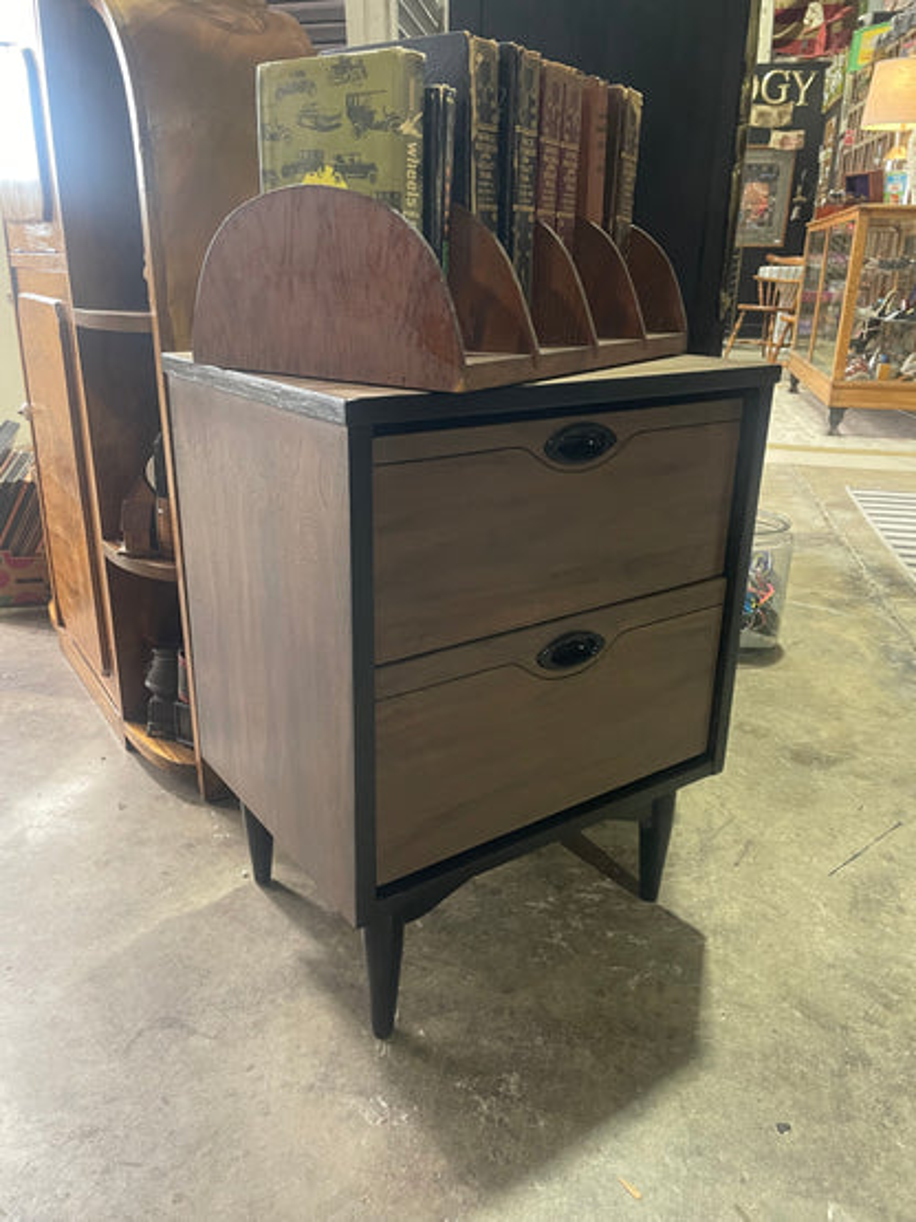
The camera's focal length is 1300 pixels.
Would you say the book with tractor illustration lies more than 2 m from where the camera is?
No

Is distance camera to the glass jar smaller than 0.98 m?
No

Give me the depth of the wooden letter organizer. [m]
1.02 m

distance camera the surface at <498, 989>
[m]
1.31 m

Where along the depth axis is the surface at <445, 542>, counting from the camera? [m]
1.08 m

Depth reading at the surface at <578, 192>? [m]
1.25 m

